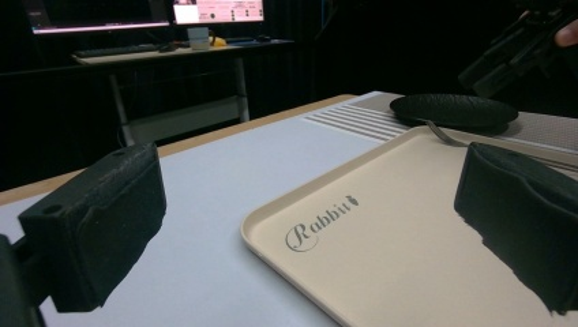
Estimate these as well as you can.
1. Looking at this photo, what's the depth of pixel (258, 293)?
approx. 21.6 cm
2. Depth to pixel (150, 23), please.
approx. 141.3 cm
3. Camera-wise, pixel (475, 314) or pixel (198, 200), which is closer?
pixel (475, 314)
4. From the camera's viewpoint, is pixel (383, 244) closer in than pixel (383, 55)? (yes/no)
yes
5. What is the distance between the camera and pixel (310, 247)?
approx. 25.6 cm
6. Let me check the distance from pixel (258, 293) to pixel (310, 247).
approx. 6.1 cm
